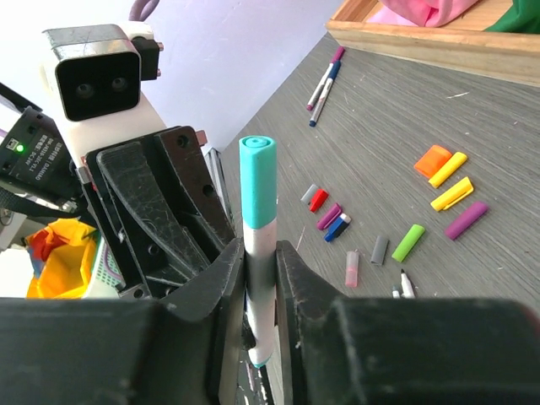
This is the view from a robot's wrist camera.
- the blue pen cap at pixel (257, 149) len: 1.3 inches
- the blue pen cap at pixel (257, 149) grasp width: 0.5 inches
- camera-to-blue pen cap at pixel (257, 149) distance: 4.0 inches
